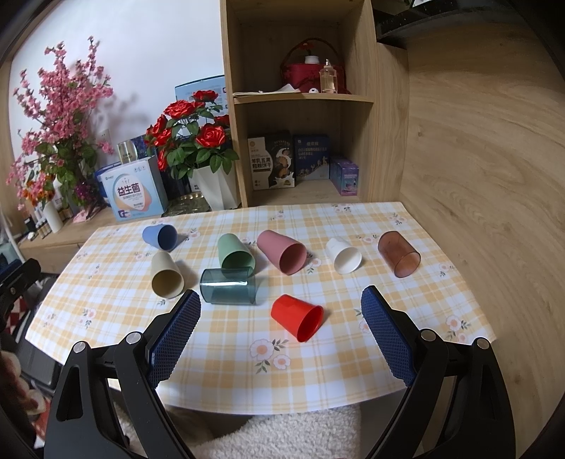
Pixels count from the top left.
(1) To back away from the brown cup at (401, 257), should the gripper move toward the right or left side of the image?
Solution: left
(2) If the arm picks up objects in order from the left of the image to the right, which does it grab first, the green cup at (230, 243) or the white cup at (346, 258)?
Solution: the green cup
(3) If the brown cup at (401, 257) started tipping sideways toward the beige cup at (167, 281), which side of the brown cup at (401, 257), right or left as the camera sees it, would need a brace?
Solution: left
(4) If a depth cutoff kept only the closer of the red cup at (301, 317) and the pink cup at (273, 244), would the red cup at (301, 317) be cut out?
Solution: no
(5) Moving straight from the camera at a steady speed, which of the green cup at (230, 243) or the red cup at (301, 317) would be reached sooner?
Solution: the red cup
(6) If this image were projected onto a thin translucent screen, which side of the white cup at (346, 258) would the beige cup at (167, 281) seem to be on, left or right, to someone standing behind the screen?
Solution: right
